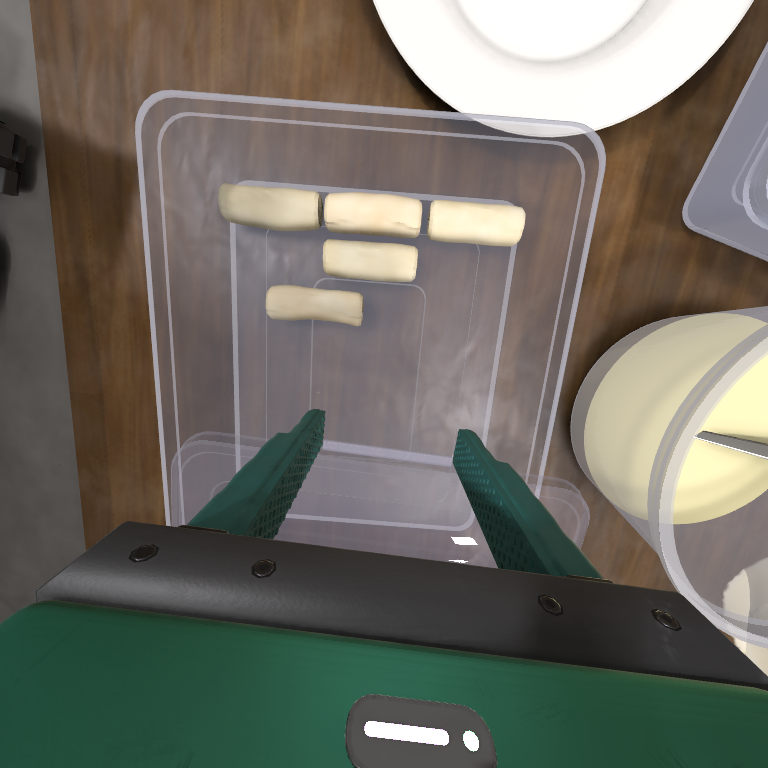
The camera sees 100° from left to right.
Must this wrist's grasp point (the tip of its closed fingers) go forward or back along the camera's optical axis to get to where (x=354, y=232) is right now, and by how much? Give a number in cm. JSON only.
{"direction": "forward", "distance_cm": 3.8}

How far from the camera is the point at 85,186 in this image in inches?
10.06

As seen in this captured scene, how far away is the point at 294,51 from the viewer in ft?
0.768

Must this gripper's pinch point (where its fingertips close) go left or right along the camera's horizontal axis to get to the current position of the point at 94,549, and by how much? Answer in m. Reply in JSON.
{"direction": "left", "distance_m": 0.061}

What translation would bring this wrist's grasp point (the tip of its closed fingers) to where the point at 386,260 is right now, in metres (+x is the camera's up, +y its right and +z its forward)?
(0.127, -0.002, 0.034)

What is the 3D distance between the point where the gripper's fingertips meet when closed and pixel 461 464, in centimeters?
4.8

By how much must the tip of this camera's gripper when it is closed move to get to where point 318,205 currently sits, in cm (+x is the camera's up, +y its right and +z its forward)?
(16.9, -5.3, 3.4)

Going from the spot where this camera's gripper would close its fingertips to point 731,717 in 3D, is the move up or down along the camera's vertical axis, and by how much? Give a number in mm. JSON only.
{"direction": "down", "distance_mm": 16}

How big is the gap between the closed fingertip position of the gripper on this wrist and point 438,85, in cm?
24.0

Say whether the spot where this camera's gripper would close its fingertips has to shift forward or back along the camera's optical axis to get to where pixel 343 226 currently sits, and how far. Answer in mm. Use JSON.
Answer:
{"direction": "forward", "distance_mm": 32}

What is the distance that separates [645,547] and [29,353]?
2.011 feet

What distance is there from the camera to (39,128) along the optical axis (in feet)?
0.814

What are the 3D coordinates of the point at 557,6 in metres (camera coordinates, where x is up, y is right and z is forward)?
(0.263, 0.121, 0.221)

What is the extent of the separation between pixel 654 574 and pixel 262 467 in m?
0.414

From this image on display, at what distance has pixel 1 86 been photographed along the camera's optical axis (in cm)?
24.3

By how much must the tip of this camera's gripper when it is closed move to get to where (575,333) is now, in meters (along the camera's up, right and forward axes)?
(0.078, 0.162, 0.069)

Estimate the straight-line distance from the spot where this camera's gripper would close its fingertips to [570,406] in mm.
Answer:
185

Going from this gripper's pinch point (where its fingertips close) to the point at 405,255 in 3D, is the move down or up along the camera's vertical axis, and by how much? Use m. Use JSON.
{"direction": "up", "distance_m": 0.131}

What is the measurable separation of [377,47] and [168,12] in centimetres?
15.3

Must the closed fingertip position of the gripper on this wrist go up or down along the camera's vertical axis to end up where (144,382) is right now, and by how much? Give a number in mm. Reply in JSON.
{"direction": "up", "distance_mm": 36}
